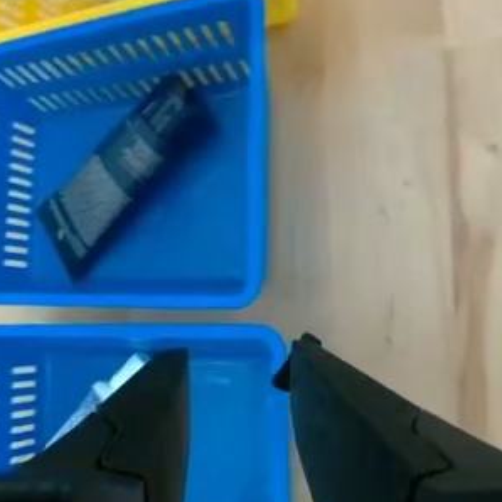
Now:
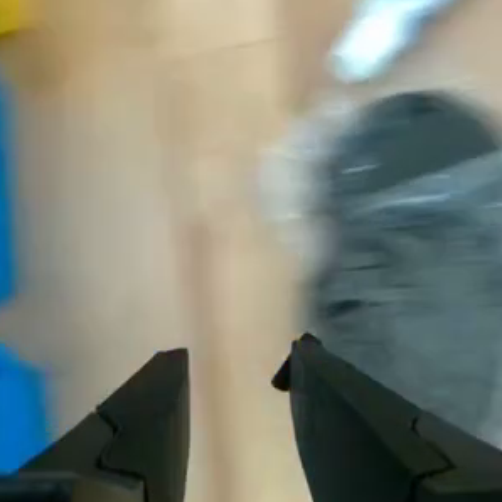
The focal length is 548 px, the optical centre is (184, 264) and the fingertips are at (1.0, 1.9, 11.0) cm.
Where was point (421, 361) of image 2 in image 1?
out of view
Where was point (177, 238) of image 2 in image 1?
[453, 237]
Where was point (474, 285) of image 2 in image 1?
out of view
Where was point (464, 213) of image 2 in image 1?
out of view
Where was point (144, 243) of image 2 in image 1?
[409, 240]
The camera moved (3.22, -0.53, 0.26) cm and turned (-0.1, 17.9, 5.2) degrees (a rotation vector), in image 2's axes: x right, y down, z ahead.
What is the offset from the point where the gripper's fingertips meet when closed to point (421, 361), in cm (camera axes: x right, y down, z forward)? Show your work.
Same point in image 1: out of view, so can't triangulate
Depth ≈ 20.0 cm
Right of the camera = (x − centre x) × depth ÷ focal length = (421 − 184) × 20.0 ÷ 548 = 8.6 cm
Down from the camera = (y − centre y) × depth ÷ focal length = (361 − 264) × 20.0 ÷ 548 = 3.5 cm
Offset = (right, down, depth) − fingertips = (8.6, 3.5, 20.0) − (1.0, 1.9, 11.0) = (7.6, 1.6, 9.0) cm
Between the fingers? no
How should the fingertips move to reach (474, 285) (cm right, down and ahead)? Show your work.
Same point in image 1: out of view, so can't triangulate
Depth ≈ 19.7 cm
Right of the camera = (x − centre x) × depth ÷ focal length = (474 − 184) × 19.7 ÷ 548 = 10.4 cm
Down from the camera = (y − centre y) × depth ÷ focal length = (285 − 264) × 19.7 ÷ 548 = 0.8 cm
Offset = (right, down, depth) − fingertips = (10.4, 0.8, 19.7) − (1.0, 1.9, 11.0) = (9.4, -1.1, 8.7) cm
Between the fingers? no
